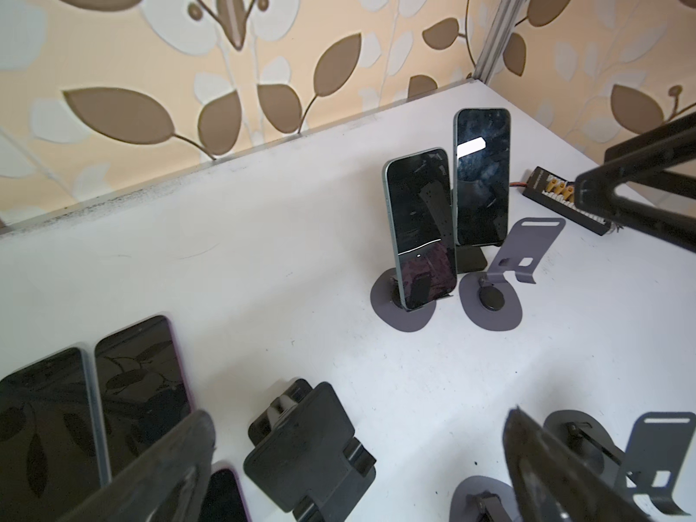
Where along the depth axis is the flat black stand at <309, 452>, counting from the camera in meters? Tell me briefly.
I'd estimate 0.206 m.
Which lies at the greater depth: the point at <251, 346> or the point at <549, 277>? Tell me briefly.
The point at <549, 277> is the farther one.
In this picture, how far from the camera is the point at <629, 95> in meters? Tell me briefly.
It's 0.531 m away.
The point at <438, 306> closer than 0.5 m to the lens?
yep
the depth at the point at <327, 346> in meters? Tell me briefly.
0.338 m from the camera.
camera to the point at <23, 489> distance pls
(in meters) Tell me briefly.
Approximately 0.256 m.
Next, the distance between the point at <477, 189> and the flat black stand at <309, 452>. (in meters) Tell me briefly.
Just about 0.304 m.
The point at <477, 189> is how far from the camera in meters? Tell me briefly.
I'd say 0.339 m.
